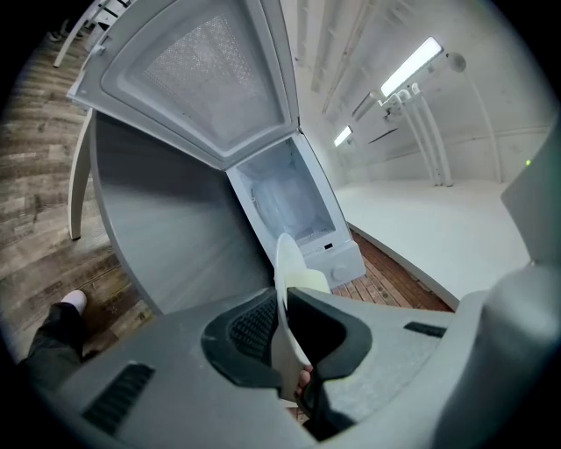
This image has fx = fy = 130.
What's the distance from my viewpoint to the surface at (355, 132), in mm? It's about 2539 millimetres away.
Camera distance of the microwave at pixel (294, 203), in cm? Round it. Looks like 61 centimetres.
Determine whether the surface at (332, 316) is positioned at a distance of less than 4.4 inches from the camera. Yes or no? yes
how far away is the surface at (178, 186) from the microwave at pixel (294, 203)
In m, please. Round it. Roughly 0.48 metres in a straight line.
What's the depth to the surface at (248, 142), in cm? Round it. Somewhere near 28 centimetres.
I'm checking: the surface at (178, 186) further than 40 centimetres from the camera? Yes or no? no
